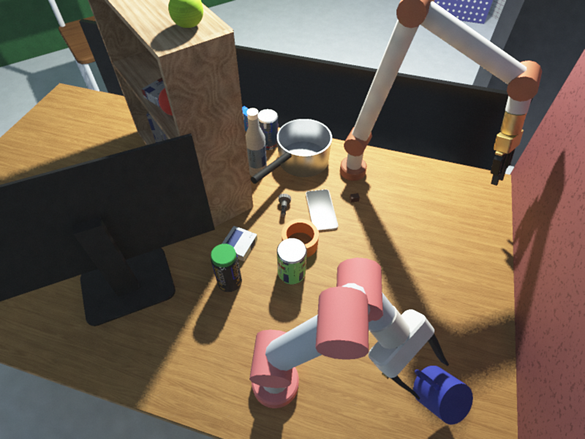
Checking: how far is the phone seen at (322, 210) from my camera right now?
1.220 m from the camera.
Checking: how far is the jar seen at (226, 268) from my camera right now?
0.972 m from the camera.
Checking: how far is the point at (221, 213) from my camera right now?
1.168 m from the camera.
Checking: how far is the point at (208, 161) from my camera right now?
1.003 m from the camera.
